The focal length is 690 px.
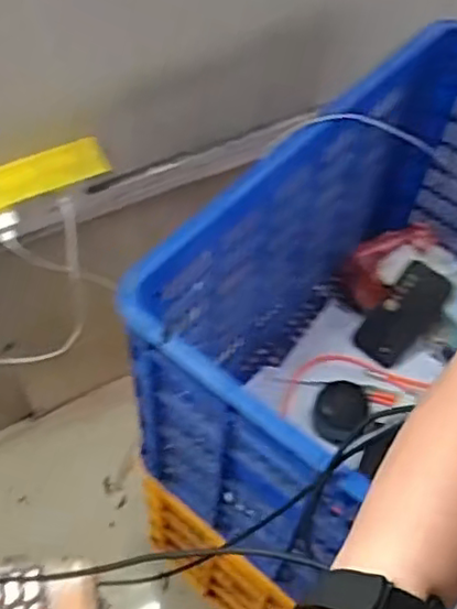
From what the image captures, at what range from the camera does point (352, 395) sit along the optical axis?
3.189ft

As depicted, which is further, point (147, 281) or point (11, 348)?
point (11, 348)

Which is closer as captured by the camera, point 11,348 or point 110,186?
point 110,186

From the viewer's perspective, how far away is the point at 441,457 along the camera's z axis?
32.6cm

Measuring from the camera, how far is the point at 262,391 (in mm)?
1009

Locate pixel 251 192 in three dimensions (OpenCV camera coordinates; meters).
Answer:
(0.020, -0.114, 0.756)

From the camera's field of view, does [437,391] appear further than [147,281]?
No

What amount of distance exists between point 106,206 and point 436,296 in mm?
491

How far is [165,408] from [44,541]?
65.4 centimetres

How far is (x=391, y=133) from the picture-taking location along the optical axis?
89.0 cm

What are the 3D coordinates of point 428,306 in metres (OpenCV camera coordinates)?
(0.279, 0.009, 1.041)

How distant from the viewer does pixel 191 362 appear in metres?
0.615

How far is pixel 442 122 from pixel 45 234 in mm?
540

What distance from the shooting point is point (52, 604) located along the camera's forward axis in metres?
0.608

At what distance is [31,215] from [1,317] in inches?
11.40

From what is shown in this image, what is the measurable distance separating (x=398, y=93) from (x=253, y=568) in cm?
61.8

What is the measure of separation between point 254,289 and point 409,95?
0.984ft

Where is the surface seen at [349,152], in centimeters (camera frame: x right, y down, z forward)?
(14.0, -17.8, 89.0)

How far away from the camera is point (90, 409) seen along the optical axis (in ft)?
4.321

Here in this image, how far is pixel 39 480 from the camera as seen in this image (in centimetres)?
126.8

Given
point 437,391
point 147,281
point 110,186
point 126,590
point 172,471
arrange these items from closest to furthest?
point 437,391
point 147,281
point 172,471
point 110,186
point 126,590

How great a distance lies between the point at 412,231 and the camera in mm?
1106

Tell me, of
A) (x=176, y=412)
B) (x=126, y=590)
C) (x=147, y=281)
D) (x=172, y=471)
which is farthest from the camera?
(x=126, y=590)
